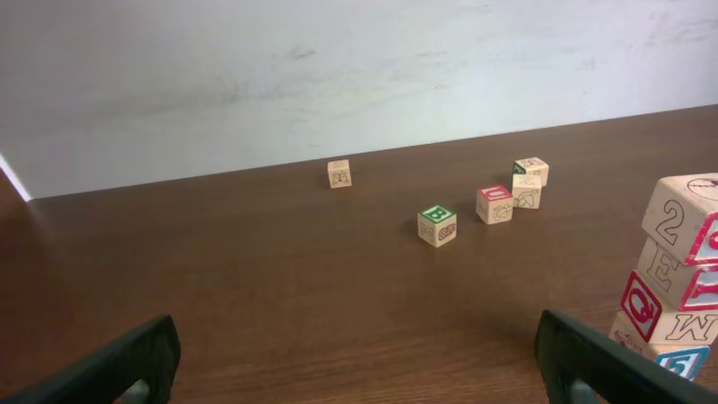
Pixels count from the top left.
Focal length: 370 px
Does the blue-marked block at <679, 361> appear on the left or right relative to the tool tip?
right
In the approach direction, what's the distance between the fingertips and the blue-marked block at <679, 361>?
6.9 centimetres
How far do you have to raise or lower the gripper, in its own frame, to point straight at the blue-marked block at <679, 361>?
9.4 centimetres down
